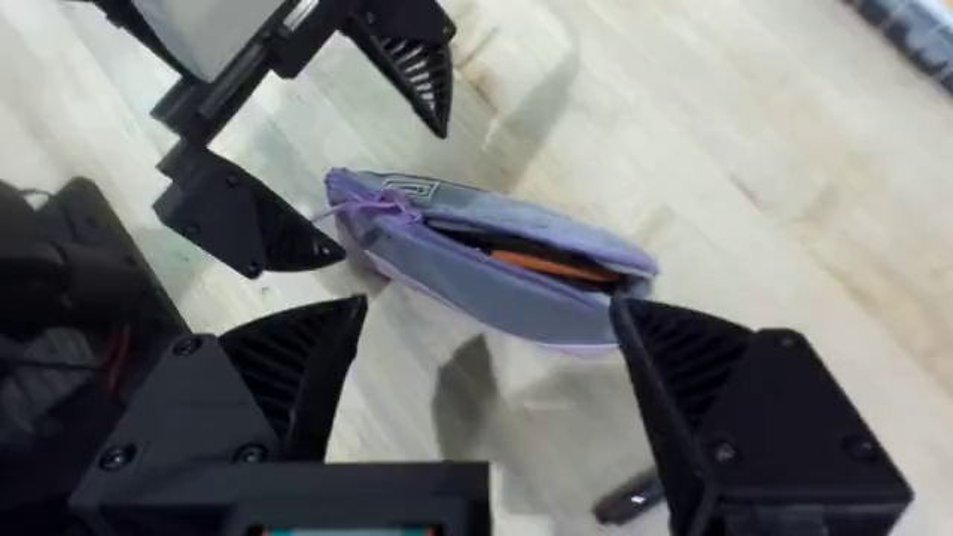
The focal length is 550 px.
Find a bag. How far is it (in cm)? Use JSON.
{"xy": [517, 265], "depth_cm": 32.7}
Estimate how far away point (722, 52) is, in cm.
38.8
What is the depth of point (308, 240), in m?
0.305
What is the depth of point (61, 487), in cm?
41.4
